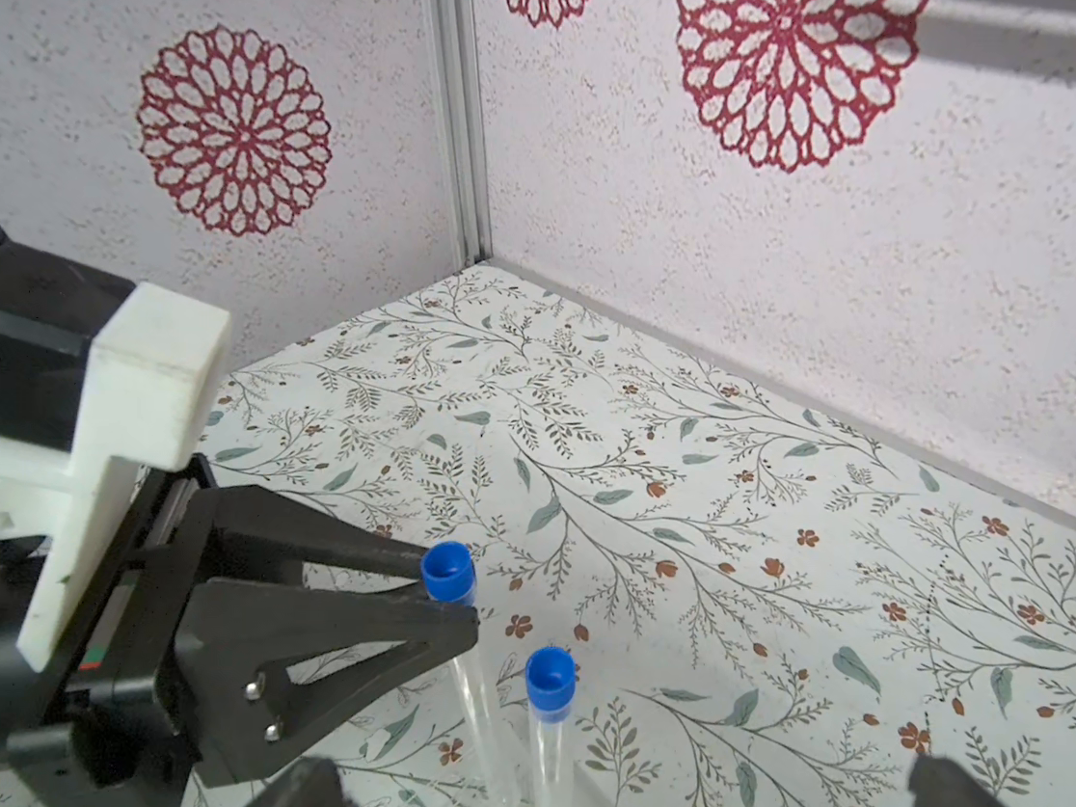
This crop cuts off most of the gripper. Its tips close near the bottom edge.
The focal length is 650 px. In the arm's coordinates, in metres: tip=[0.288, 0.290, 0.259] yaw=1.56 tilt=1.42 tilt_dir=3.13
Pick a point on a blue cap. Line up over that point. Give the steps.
Blue cap: pixel (547, 669)
Spot straight below the gripper: below the image
Offset right in the image ≈ -0.023 m
Offset up in the image ≈ 0.074 m
Image right, in the arm's axes = (cos(yaw), sin(yaw)) = (cos(1.56), sin(1.56)) = (0.011, 1.000)
Image up, in the arm's axes = (-sin(yaw), cos(yaw)) = (-1.000, 0.011)
Move = offset right · image right + offset up · image up = -0.023 · (0.011, 1.000) + 0.074 · (-1.000, 0.011) = (-0.074, -0.022) m
Target = tip + move = (0.288, 0.290) + (-0.074, -0.022) = (0.214, 0.268) m
Distance to move = √((-0.074)² + (-0.022)²) = 0.077 m
Already lined up (within 0.02 m)? 0.077 ≥ 0.02, so no
